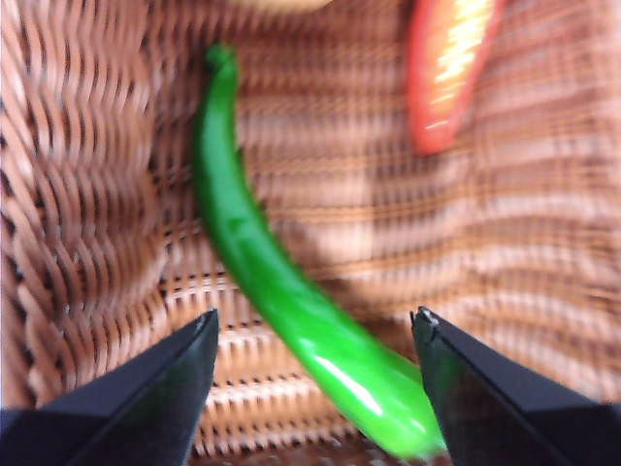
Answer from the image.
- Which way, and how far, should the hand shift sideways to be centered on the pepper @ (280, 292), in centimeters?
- Left 1.3 centimetres.
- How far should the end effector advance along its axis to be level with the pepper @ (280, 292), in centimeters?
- Approx. 1.9 centimetres.
